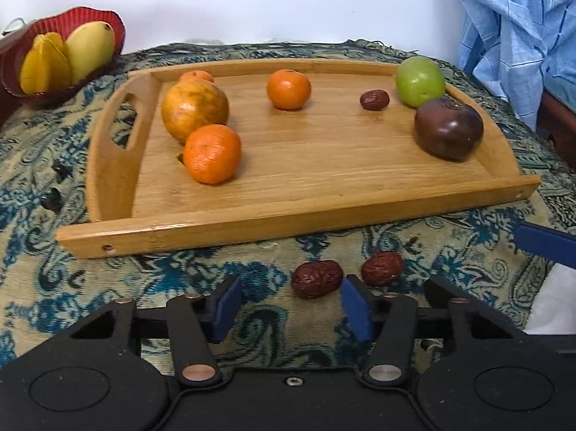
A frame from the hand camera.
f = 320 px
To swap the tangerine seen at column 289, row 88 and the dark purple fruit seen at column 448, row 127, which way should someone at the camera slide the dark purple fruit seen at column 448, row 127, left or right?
Left.
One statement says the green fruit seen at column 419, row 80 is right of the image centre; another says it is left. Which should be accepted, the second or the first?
The first.
